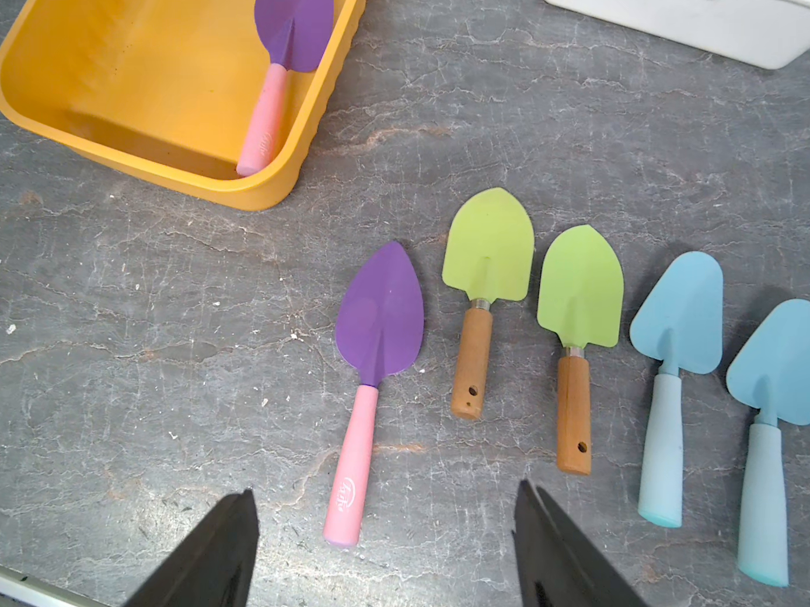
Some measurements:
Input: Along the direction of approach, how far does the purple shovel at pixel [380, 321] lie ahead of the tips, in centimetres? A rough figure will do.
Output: In the pointing direction, the distance still to close between the jaws and the purple shovel at pixel [380, 321] is 22cm.
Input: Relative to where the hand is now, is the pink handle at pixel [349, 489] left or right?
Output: Compared with the jaws, the pink handle at pixel [349, 489] is off to the left.
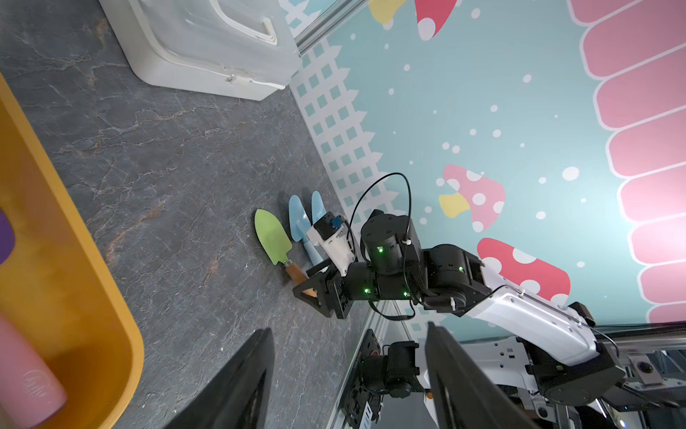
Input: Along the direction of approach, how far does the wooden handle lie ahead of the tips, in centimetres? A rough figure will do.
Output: In the pointing direction, the distance still to close between the jaws and the wooden handle is 29cm.
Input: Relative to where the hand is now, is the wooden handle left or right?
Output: Compared with the jaws, the wooden handle is off to the left.
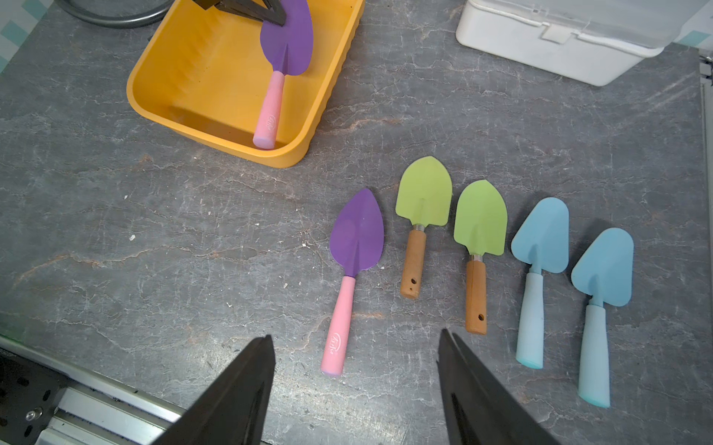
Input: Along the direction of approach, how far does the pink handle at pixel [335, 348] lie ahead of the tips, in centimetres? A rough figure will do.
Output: In the pointing direction, the distance still to close between the jaws and the pink handle at pixel [335, 348] is 13cm.
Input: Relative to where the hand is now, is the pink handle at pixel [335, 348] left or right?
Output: Compared with the jaws, the pink handle at pixel [335, 348] is off to the left.
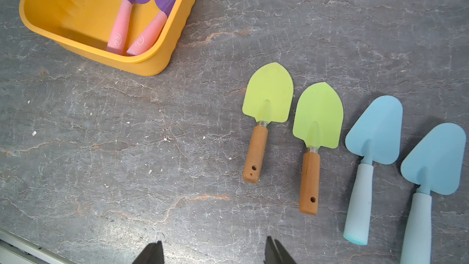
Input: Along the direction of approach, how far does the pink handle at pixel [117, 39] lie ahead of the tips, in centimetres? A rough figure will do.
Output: In the pointing direction, the distance still to close between the jaws and the pink handle at pixel [117, 39] is 30cm.
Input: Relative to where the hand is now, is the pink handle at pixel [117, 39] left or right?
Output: Compared with the jaws, the pink handle at pixel [117, 39] is off to the left.
